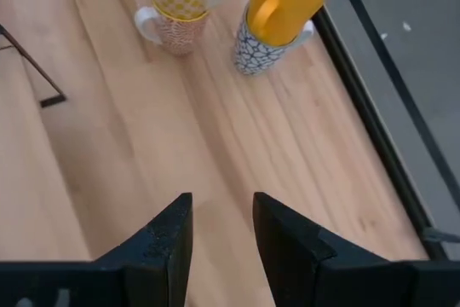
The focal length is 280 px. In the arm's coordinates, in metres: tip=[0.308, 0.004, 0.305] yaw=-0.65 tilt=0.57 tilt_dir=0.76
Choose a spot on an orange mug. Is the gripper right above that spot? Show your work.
Orange mug: pixel (275, 25)
Where the gripper would land: (184, 211)
Gap right in the image ≈ 0.100 m
Gap up in the image ≈ 0.223 m
Image right, in the arm's axes = (cos(yaw), sin(yaw)) = (cos(-0.65), sin(-0.65)) = (0.796, -0.605)
Image up, in the arm's axes = (-sin(yaw), cos(yaw)) = (0.605, 0.796)
Move = gap right * image right + gap up * image up = 0.100 * (0.796, -0.605) + 0.223 * (0.605, 0.796) = (0.215, 0.117) m
Target = tip + move = (0.308, 0.004) + (0.215, 0.117) = (0.523, 0.121) m
Distance to move = sqrt(0.215^2 + 0.117^2) = 0.245 m
Lined up (within 0.02 m)? 0.245 >= 0.02, so no
